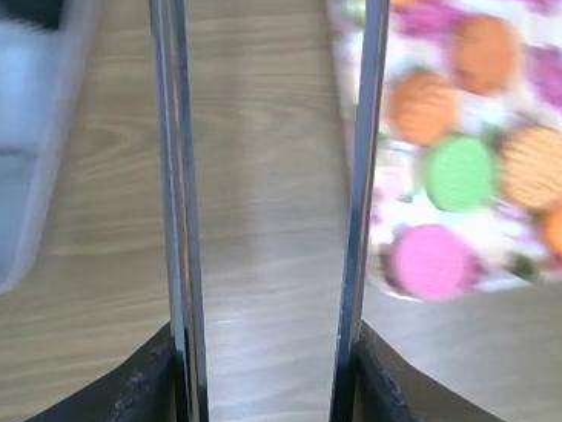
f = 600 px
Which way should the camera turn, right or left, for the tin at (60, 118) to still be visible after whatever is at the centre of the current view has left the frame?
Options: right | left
left
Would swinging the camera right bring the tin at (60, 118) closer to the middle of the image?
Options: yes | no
no
